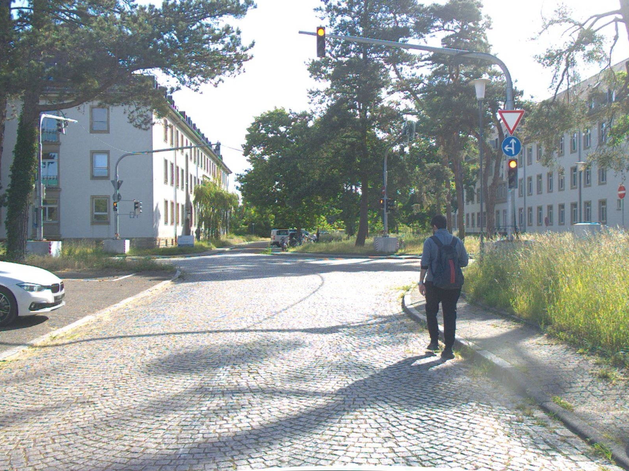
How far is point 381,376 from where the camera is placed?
6.86m

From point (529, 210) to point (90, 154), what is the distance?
167 feet

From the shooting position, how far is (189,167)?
7038 centimetres

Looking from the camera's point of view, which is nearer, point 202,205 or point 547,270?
point 547,270

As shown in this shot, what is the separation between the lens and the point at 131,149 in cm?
5133

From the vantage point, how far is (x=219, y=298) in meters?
15.2

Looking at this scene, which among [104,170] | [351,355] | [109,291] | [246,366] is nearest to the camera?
[246,366]

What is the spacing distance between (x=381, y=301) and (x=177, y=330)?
5.76 metres

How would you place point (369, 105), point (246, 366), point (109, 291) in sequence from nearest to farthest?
1. point (246, 366)
2. point (109, 291)
3. point (369, 105)

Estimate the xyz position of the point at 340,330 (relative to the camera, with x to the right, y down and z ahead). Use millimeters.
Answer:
(411, 1442, 10104)

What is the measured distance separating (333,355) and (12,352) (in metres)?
4.44

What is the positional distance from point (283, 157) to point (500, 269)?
1848 inches

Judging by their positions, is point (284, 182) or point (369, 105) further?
point (284, 182)

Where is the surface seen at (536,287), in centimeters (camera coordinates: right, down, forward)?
(376, 85, 1066)

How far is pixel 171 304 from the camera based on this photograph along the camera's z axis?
1405 cm

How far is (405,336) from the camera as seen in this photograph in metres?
9.65

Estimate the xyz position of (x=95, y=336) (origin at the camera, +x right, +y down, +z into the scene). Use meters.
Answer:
(-3.44, 1.52, 10.08)

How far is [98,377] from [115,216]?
36.8 meters

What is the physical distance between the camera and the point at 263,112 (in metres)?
63.0

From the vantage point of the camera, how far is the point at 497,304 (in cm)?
1155

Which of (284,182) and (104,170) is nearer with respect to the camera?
(104,170)

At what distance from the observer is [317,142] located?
147 feet

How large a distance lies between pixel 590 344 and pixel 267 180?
54747 mm
